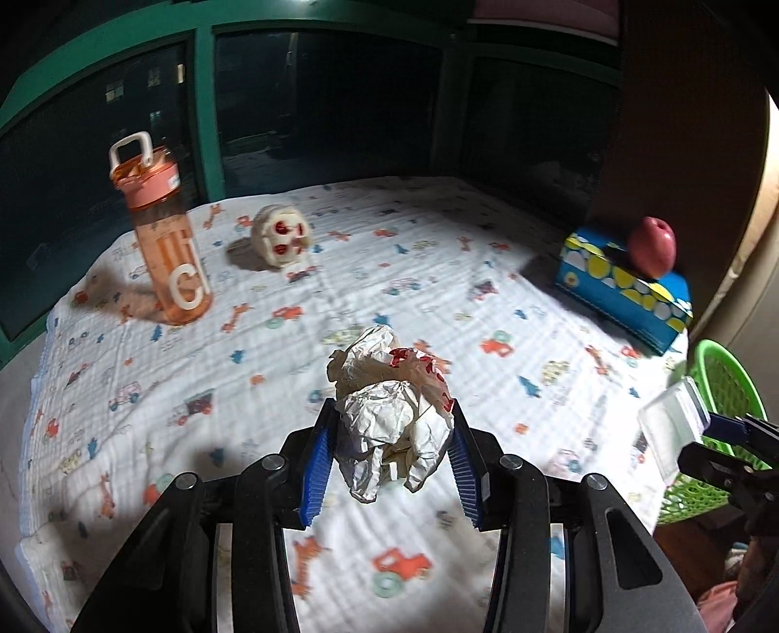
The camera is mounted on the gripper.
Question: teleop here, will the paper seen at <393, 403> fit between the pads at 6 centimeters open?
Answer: yes

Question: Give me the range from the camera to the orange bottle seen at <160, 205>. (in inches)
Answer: 8.7 inches.

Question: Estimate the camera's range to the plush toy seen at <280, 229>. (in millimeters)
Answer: About 359 millimeters.

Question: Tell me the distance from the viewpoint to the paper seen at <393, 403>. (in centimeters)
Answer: Its depth is about 9.3 centimeters.

